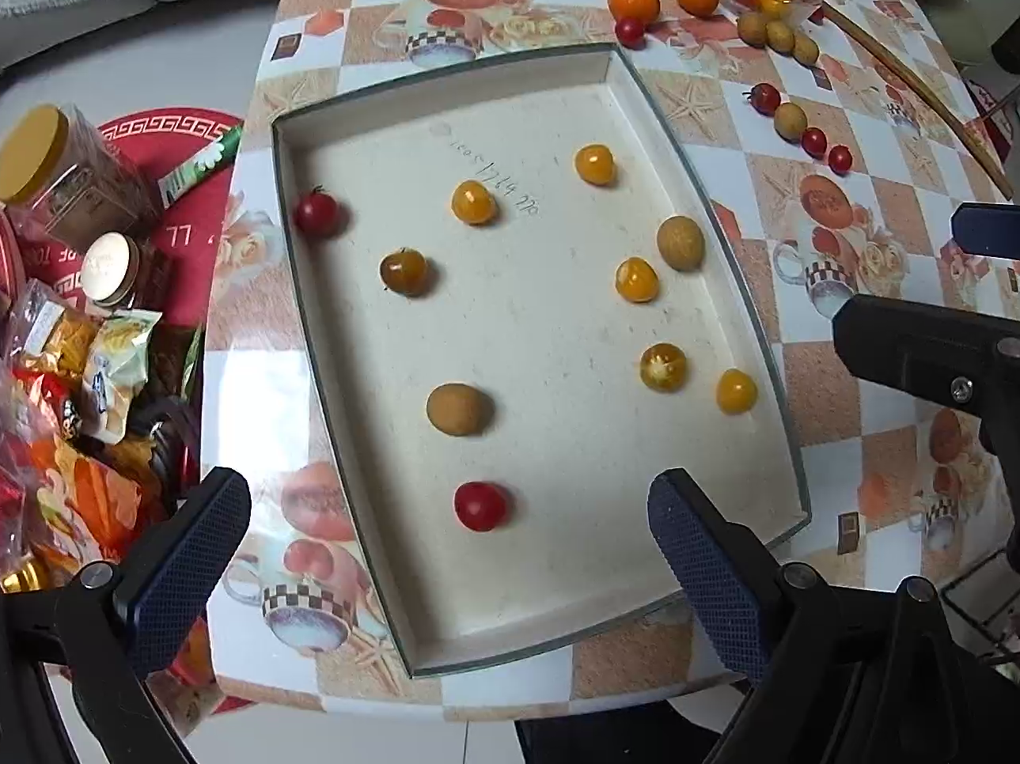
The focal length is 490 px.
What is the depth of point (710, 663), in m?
0.192
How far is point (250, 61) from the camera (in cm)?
96.6
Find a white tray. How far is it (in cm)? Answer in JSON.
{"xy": [525, 317], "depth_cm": 23.9}
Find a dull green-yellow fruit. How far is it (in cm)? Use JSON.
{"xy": [780, 35], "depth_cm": 26.5}
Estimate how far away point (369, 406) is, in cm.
23.3
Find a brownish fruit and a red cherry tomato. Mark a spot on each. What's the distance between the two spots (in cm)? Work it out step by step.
Brownish fruit: at (789, 121), depth ≈ 24.7 cm
Red cherry tomato: at (481, 507), depth ≈ 20.3 cm
Difference in the image plane ≈ 30.5 cm
Depth difference = 24.7 − 20.3 = 4.4 cm
Total distance = √(difference in the image plane² + depth difference²) = √(30.5² + 4.4²) = 30.8 cm
